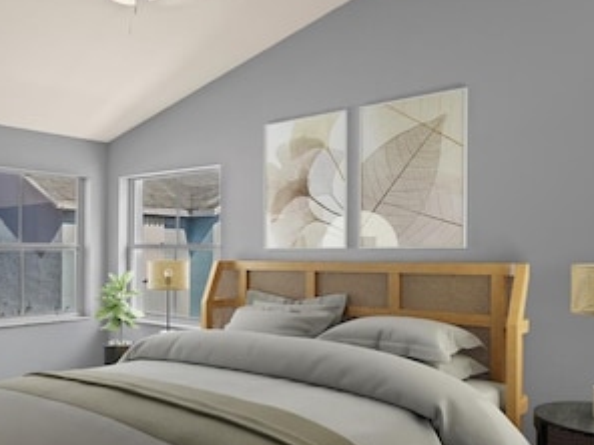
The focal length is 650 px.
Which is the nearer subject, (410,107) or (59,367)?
(410,107)

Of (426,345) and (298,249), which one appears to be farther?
(298,249)

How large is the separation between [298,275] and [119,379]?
182cm

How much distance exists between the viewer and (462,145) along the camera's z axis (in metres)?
3.75

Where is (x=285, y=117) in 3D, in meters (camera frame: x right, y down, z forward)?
(-0.09, -0.71, 4.54)

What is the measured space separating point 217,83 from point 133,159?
42.6 inches

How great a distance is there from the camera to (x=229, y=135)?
487cm

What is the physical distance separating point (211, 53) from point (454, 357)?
2587 millimetres

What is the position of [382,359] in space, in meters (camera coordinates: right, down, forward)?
(0.34, 0.57, 2.72)

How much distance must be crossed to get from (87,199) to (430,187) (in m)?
3.12

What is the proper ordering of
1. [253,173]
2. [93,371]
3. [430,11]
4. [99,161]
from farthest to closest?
[99,161], [253,173], [430,11], [93,371]

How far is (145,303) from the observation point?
5.60 meters

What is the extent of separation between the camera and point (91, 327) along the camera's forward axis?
18.3 feet

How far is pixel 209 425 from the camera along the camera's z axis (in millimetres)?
2135

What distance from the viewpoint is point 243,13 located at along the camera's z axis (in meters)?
4.12

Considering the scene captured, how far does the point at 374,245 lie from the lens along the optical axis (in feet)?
13.4

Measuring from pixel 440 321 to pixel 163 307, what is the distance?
2.67 meters

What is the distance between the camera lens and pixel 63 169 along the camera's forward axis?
535 cm

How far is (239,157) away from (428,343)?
214 cm

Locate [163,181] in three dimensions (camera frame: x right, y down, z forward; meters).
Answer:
(-1.14, -0.34, 5.48)

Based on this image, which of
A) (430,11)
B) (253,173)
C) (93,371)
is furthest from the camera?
(253,173)

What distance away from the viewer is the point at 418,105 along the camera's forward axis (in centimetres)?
393

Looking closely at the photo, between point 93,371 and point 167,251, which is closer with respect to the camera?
point 93,371
